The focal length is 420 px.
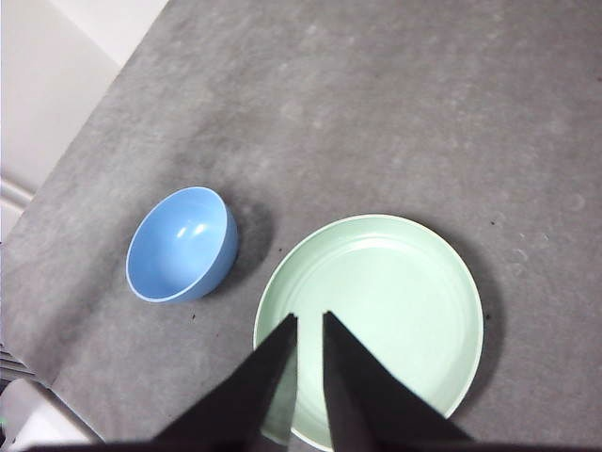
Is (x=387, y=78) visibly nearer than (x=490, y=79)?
No

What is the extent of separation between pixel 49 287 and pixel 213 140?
0.32 metres

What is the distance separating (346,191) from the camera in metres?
0.45

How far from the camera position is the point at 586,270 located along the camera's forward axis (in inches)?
12.60

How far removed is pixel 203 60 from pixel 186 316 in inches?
17.46

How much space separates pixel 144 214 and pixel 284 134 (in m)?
0.23

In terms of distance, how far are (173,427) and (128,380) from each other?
458 mm

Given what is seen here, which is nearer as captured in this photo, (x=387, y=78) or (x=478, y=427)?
(x=478, y=427)

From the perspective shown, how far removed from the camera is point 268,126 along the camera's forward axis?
1.830ft

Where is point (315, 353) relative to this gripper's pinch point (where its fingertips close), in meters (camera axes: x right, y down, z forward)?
(0.005, 0.086, 0.256)

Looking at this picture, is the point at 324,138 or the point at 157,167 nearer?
the point at 324,138

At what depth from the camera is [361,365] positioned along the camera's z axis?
8.9 cm

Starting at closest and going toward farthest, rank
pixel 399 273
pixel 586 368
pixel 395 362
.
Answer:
1. pixel 586 368
2. pixel 395 362
3. pixel 399 273

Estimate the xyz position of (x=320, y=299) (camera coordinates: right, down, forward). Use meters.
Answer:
(0.011, 0.071, 0.402)

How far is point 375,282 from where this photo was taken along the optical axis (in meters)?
0.39

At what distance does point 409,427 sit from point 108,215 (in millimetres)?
642

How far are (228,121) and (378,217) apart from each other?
309 millimetres

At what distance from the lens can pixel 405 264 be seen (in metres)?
0.39

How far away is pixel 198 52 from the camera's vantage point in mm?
728

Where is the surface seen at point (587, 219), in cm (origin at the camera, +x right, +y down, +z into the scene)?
(22.0, -0.4, 33.6)

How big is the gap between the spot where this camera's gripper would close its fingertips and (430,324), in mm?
257

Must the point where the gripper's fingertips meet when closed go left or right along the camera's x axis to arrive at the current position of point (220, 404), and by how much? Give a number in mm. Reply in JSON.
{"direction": "left", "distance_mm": 17}

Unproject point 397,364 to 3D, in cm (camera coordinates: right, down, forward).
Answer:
(7.3, 11.5, 35.0)

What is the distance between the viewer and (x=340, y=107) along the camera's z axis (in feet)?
1.69

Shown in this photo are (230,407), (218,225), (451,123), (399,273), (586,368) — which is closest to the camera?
(230,407)

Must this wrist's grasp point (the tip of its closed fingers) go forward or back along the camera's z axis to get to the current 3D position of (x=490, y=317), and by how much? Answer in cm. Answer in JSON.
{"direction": "forward", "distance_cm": 21.3}

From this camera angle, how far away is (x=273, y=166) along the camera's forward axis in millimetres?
520
